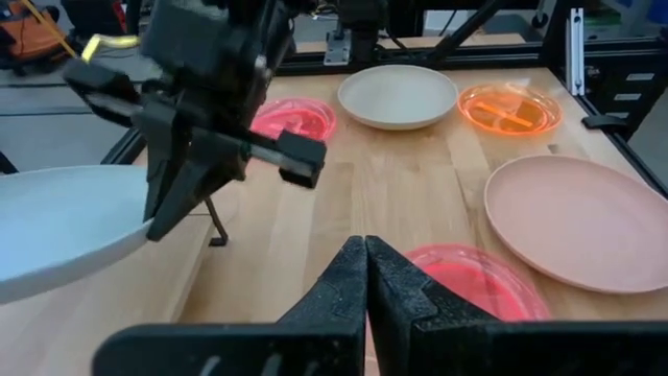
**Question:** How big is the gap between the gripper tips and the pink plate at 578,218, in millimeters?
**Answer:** ~379 millimeters

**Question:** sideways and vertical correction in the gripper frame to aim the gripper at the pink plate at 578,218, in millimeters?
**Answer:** right 264 millimeters / down 104 millimeters

